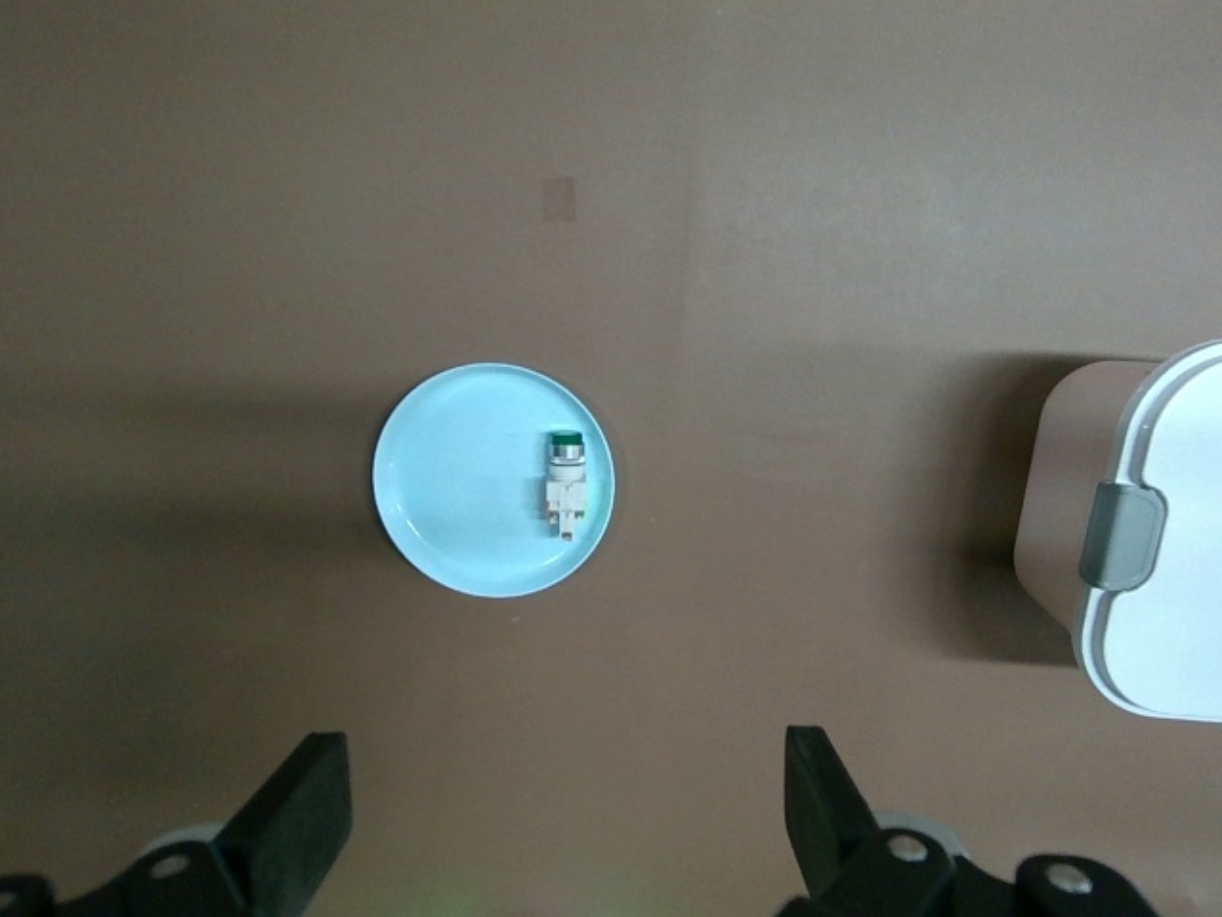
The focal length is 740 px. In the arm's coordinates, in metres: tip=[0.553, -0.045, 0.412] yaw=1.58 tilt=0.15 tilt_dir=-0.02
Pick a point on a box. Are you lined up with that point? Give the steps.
Box: pixel (1165, 554)
Where the gripper would land: (605, 420)
Gap right in the picture ≈ 0.337 m
Gap up in the picture ≈ -0.060 m
Picture right, in the arm's axes = (cos(yaw), sin(yaw)) = (cos(1.58), sin(1.58)) = (-0.009, 1.000)
Picture up, in the arm's axes = (-sin(yaw), cos(yaw)) = (-1.000, -0.009)
Move = gap right × picture right + gap up × picture up = 0.337 × (-0.009, 1.000) + (-0.060) × (-1.000, -0.009) = (0.057, 0.338) m
Goal = tip + move = (0.553, -0.045) + (0.057, 0.338) = (0.610, 0.293) m
Distance to move = √(0.057² + 0.338²) = 0.343 m
Lined up (within 0.02 m)? 0.343 ≥ 0.02, so no
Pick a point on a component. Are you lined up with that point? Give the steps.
Component: pixel (562, 491)
Where the gripper would land: (605, 420)
Gap right in the picture ≈ -0.032 m
Gap up in the picture ≈ -0.047 m
Picture right, in the arm's axes = (cos(yaw), sin(yaw)) = (cos(1.58), sin(1.58)) = (-0.009, 1.000)
Picture up, in the arm's axes = (-sin(yaw), cos(yaw)) = (-1.000, -0.009)
Move = gap right × picture right + gap up × picture up = -0.032 × (-0.009, 1.000) + (-0.047) × (-1.000, -0.009) = (0.047, -0.032) m
Goal = tip + move = (0.553, -0.045) + (0.047, -0.032) = (0.600, -0.077) m
Distance to move = √(0.047² + (-0.032)²) = 0.057 m
Lined up (within 0.02 m)? 0.057 ≥ 0.02, so no
